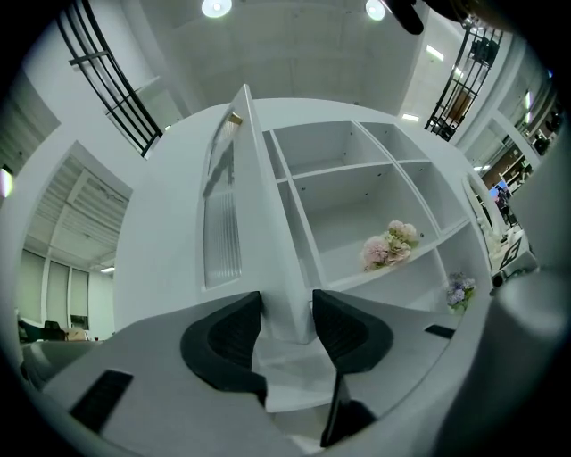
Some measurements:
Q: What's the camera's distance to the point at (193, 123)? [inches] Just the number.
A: 50.9
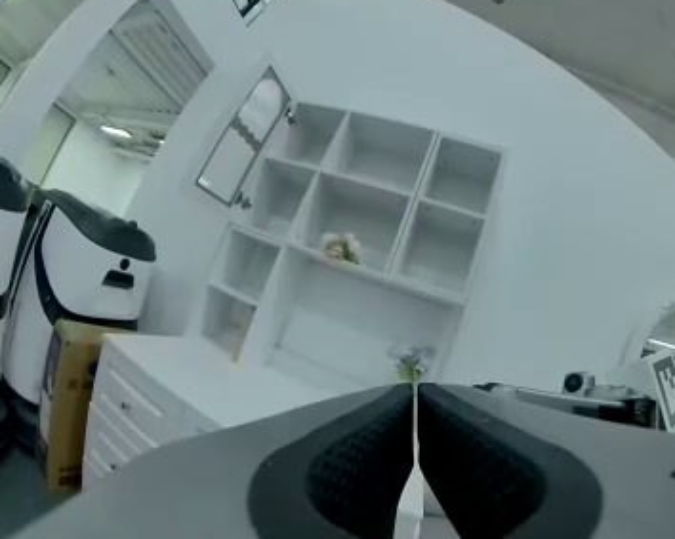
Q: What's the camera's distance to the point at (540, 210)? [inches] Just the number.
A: 43.2
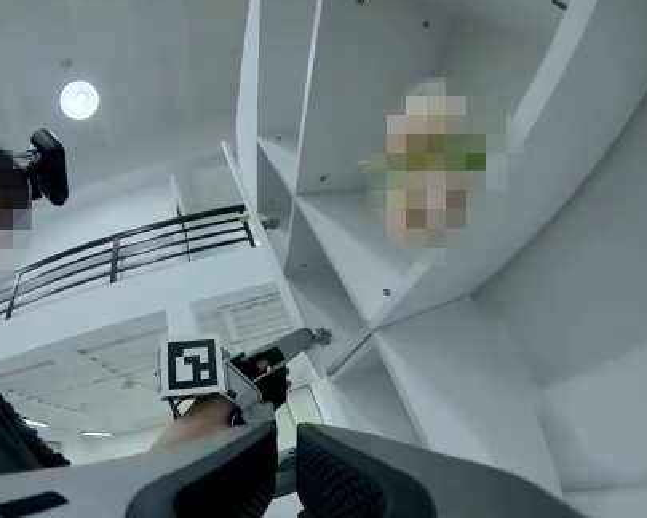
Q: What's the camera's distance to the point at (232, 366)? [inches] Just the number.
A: 8.9
